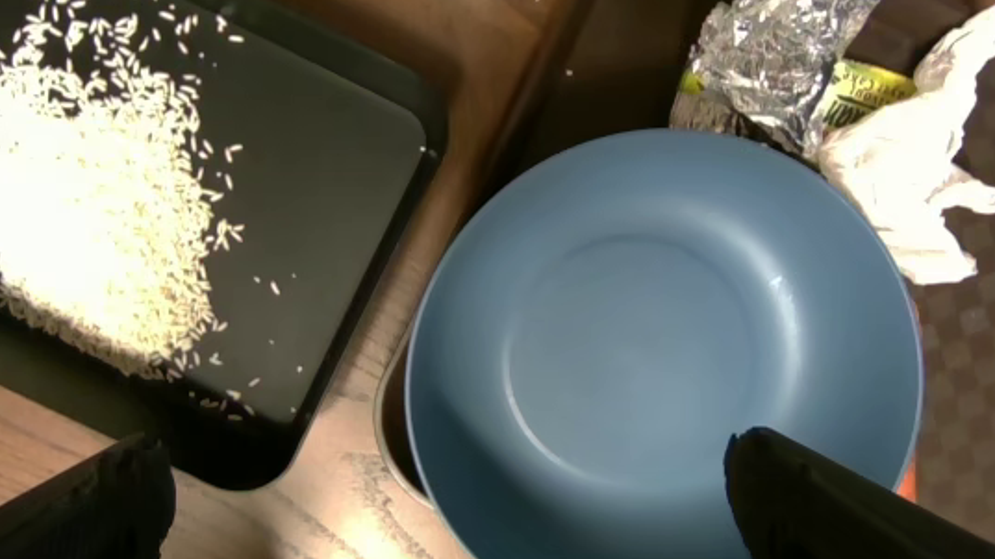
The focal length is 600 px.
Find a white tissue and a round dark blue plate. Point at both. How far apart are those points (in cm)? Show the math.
White tissue: at (882, 156), depth ≈ 24.4 cm
Round dark blue plate: at (666, 308), depth ≈ 27.7 cm
Gap across the image ≈ 10.2 cm
Depth gap = 27.7 - 24.4 = 3.3 cm
Straight-line distance = sqrt(gap across the image^2 + depth gap^2) = sqrt(10.2^2 + 3.3^2) = 10.7 cm
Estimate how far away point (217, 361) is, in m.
0.279
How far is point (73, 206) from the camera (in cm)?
27.3
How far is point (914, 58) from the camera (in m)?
0.273
